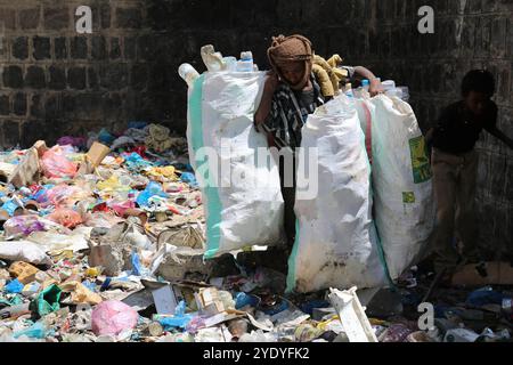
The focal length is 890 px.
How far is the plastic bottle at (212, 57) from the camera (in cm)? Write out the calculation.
Endpoints: (205, 44), (218, 70)
Physical size ≈ 16.8 cm
Apparent size = √((218 - 205)² + (70 - 44)²) = 29 px
Distance = focal length × physical size / apparent size = 890 × 16.8 / 29 = 515.6 cm
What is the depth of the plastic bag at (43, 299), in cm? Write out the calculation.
Endpoints: (29, 309), (62, 292)
Physical size ≈ 21.2 cm
Apparent size = √((62 - 29)² + (309 - 292)²) = 37 px
Distance = focal length × physical size / apparent size = 890 × 21.2 / 37 = 509.9 cm
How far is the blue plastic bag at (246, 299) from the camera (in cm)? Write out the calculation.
Endpoints: (233, 300), (259, 300)
Physical size ≈ 14.6 cm
Apparent size = 259 - 233 = 26 px
Distance = focal length × physical size / apparent size = 890 × 14.6 / 26 = 499.8 cm
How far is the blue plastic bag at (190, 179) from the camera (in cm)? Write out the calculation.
Endpoints: (180, 174), (198, 184)
Physical size ≈ 20.4 cm
Apparent size = √((198 - 180)² + (184 - 174)²) = 21 px
Distance = focal length × physical size / apparent size = 890 × 20.4 / 21 = 864.6 cm
